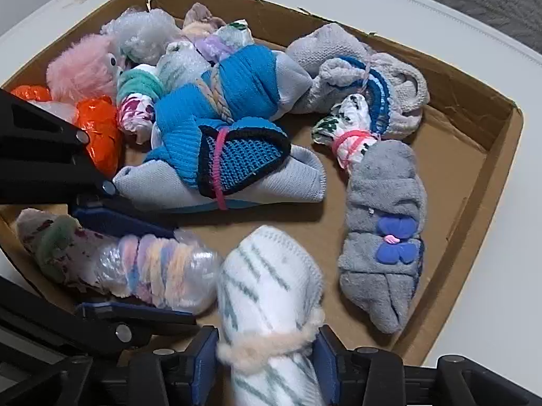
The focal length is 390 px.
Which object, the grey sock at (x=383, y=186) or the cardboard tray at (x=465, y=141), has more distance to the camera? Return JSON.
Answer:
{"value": "cardboard tray"}
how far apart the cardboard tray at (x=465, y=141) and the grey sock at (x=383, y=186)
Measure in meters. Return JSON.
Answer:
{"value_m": 0.120}
